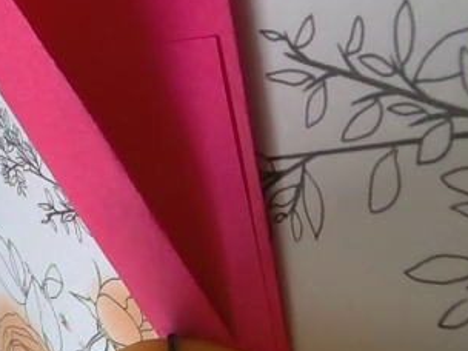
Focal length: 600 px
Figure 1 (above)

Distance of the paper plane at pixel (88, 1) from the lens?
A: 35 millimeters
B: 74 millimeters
B
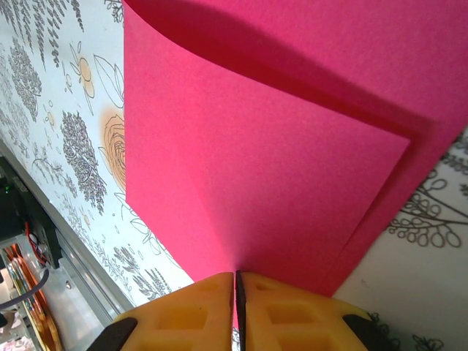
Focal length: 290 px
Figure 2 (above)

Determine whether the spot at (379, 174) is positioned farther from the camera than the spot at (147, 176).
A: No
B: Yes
A
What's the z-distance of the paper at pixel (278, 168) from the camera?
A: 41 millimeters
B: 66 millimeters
B
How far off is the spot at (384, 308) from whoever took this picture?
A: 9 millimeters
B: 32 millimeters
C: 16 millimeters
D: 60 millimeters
D
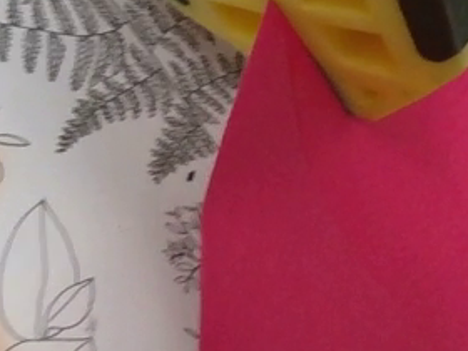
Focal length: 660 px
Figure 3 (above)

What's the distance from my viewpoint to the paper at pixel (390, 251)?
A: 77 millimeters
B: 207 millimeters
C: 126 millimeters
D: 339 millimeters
C
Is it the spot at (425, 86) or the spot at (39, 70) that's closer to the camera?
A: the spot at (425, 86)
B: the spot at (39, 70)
A
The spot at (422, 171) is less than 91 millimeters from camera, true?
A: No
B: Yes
A
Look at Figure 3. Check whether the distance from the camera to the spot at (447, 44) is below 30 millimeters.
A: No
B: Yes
A
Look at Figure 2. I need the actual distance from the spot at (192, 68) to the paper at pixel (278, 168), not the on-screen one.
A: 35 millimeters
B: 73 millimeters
A
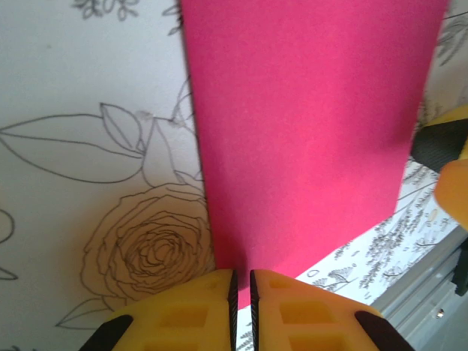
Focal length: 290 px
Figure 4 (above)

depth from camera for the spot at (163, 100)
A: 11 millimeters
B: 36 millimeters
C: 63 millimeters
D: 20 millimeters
C
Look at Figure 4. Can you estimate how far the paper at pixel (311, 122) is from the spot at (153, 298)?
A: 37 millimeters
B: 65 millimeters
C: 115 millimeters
B
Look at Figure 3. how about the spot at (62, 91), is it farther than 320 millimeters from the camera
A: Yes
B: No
B
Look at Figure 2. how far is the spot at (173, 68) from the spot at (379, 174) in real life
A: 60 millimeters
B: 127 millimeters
A
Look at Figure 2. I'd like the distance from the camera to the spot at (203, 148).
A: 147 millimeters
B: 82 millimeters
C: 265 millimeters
B
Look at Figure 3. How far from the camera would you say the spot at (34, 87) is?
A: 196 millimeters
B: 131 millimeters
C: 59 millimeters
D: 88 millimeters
B
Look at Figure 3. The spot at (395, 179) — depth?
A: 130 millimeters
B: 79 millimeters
A
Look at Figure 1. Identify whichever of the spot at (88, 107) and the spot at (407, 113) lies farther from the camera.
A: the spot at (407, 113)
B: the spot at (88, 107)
B
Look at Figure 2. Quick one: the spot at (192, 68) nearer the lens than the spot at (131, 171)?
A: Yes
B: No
A
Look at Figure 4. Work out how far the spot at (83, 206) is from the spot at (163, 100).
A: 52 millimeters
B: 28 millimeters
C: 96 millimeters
B
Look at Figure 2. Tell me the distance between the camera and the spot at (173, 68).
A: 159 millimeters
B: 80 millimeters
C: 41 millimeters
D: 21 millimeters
B
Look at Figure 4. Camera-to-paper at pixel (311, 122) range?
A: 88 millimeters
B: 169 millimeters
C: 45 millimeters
A
